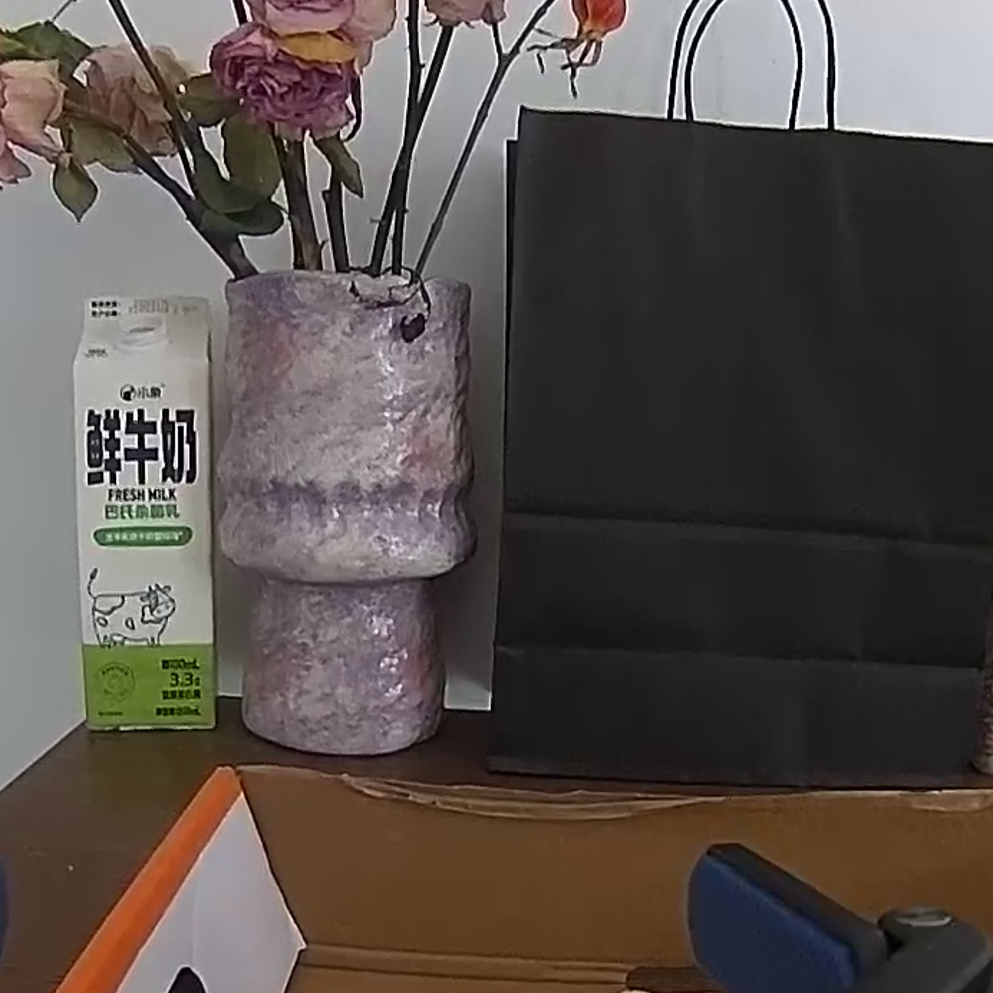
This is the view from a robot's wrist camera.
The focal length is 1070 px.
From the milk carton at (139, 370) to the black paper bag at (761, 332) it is 31.6 centimetres.
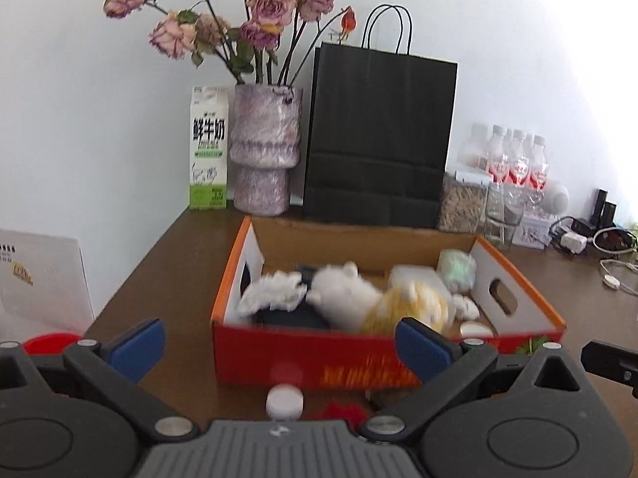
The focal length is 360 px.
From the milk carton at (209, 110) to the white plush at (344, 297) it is 46.4 centimetres.
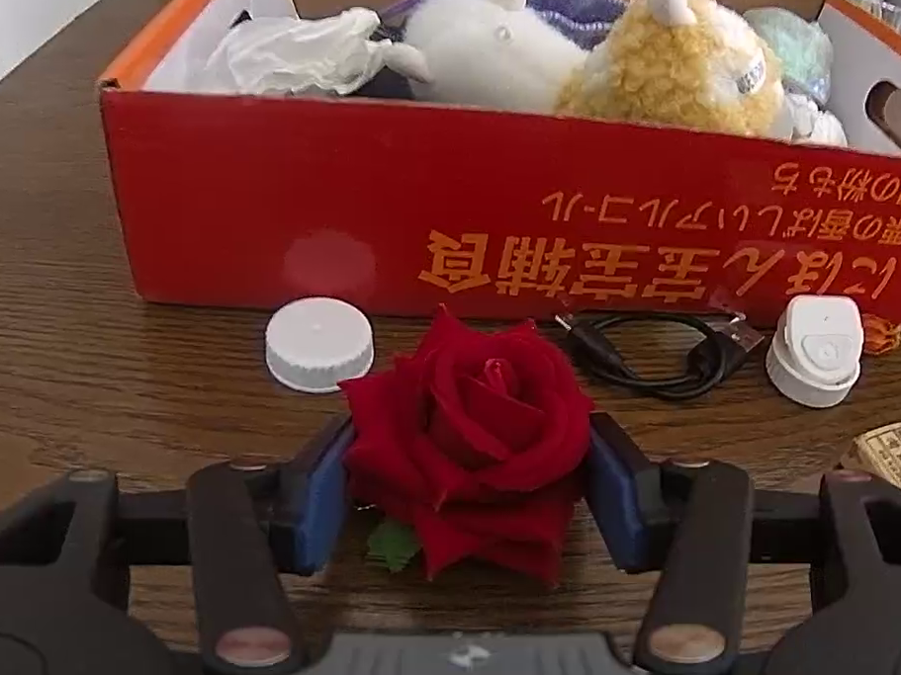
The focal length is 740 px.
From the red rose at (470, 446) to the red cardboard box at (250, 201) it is 9.4 centimetres.
